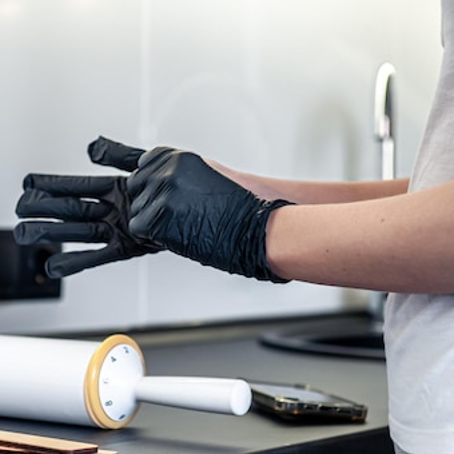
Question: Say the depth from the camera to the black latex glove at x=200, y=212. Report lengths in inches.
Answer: That's 50.7 in.

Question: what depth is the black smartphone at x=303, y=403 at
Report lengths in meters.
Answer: Somewhere near 1.396 m.

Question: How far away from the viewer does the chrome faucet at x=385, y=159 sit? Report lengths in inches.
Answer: Looks like 91.6 in.

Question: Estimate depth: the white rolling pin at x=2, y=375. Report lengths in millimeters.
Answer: Somewhere near 1353 mm.

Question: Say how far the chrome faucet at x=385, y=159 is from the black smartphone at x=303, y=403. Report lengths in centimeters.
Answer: Best guess: 99.3 cm.

